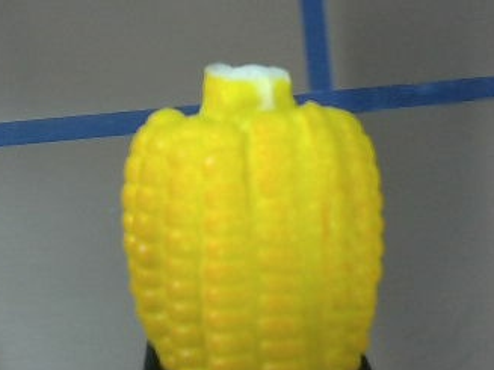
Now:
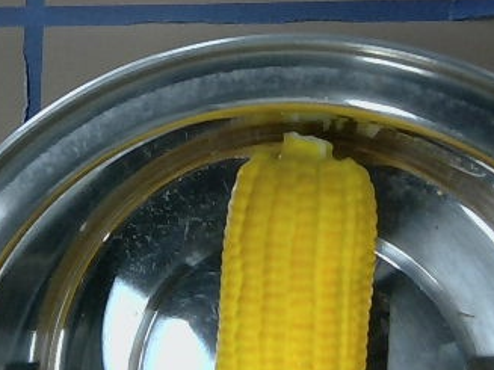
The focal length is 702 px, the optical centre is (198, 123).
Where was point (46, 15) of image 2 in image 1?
out of view
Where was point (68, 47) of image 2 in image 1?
out of view
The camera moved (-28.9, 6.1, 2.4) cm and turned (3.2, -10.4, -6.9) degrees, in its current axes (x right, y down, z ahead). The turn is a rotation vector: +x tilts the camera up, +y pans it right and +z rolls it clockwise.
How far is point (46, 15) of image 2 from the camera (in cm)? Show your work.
In image 1: out of view, so can't triangulate
Depth ≈ 33.5 cm
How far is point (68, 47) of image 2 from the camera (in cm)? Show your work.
In image 1: out of view, so can't triangulate
Depth ≈ 33.2 cm
